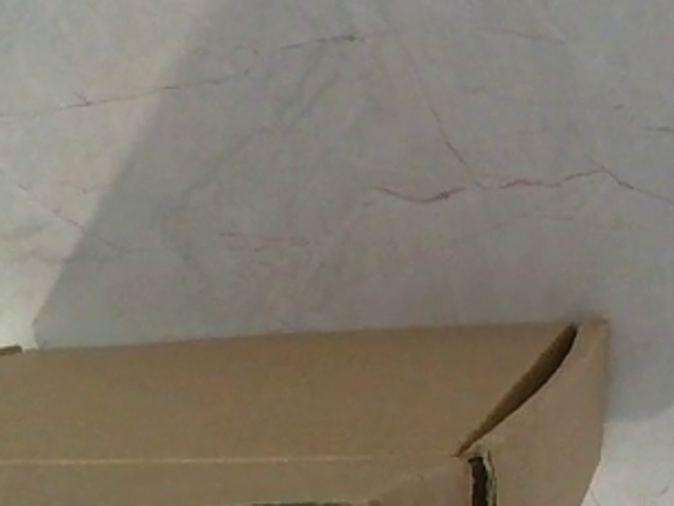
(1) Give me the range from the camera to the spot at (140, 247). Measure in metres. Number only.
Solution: 0.296
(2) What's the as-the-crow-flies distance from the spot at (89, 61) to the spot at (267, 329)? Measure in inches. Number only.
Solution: 4.2
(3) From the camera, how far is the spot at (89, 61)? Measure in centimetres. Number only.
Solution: 29.4
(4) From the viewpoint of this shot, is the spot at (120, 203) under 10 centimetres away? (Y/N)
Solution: N
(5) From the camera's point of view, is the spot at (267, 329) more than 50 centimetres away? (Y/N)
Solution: N
